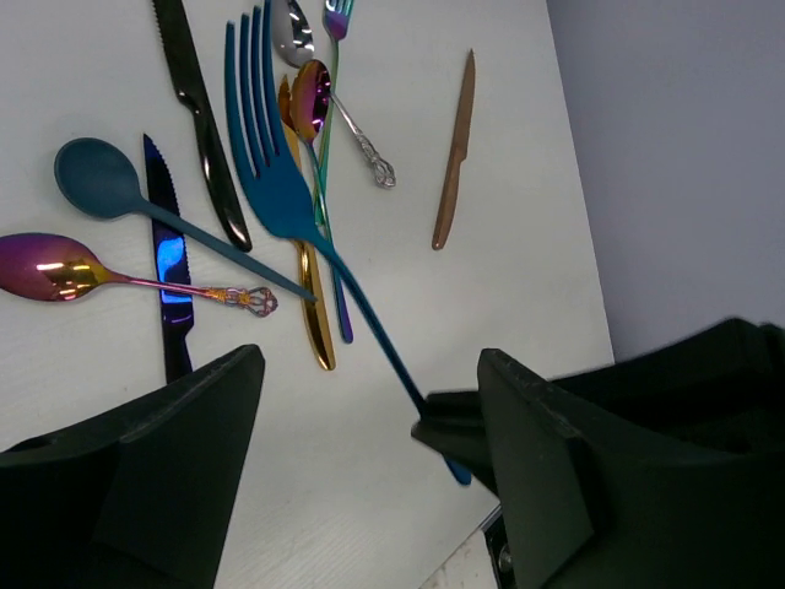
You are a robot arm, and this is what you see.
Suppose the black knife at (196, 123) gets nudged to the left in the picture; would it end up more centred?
no
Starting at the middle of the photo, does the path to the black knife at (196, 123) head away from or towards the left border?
towards
